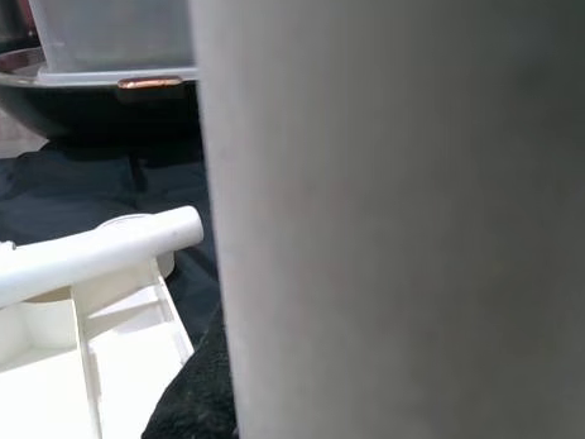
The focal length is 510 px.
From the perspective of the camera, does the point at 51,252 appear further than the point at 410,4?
Yes

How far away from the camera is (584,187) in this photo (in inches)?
1.76

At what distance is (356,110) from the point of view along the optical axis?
4.8cm

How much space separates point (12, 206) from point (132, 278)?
0.723 feet

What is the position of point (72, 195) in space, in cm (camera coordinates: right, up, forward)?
(-20.6, 2.2, 49.4)

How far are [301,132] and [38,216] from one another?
0.457m

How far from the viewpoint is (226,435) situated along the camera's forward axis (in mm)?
69

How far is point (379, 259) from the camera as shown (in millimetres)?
51

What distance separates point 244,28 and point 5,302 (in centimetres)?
29.0

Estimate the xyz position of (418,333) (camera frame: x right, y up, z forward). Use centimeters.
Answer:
(1.3, -1.2, 5.3)

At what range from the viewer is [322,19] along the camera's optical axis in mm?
46

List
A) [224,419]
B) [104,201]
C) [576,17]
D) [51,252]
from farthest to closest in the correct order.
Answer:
1. [104,201]
2. [51,252]
3. [224,419]
4. [576,17]

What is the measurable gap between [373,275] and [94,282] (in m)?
0.285

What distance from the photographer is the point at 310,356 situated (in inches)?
2.29

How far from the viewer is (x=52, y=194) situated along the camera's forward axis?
1.635 feet

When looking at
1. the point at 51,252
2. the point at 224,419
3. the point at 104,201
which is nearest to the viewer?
the point at 224,419

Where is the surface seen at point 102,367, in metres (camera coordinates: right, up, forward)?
(-0.096, -0.076, 0.265)

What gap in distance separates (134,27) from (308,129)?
57.8 cm

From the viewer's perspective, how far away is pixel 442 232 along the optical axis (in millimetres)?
49

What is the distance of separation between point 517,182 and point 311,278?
0.023 metres

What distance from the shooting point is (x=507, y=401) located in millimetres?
53

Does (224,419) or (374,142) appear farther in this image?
(224,419)
